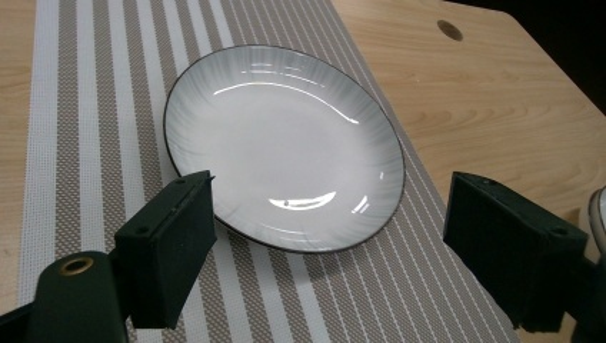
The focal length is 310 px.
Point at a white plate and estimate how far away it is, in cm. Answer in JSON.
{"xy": [275, 123], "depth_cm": 25.9}
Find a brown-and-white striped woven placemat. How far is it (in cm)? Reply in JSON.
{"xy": [392, 290], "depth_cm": 22.0}
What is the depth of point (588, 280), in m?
0.064
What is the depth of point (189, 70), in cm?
21.5
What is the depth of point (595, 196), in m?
0.310
